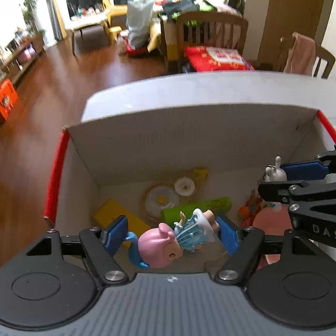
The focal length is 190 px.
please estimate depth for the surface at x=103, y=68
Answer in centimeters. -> 194 cm
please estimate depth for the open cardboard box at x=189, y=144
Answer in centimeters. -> 20 cm
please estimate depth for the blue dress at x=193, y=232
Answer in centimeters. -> 13 cm
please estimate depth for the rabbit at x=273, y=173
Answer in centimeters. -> 16 cm
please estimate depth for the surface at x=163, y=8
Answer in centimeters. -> 165 cm
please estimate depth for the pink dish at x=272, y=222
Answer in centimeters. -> 18 cm
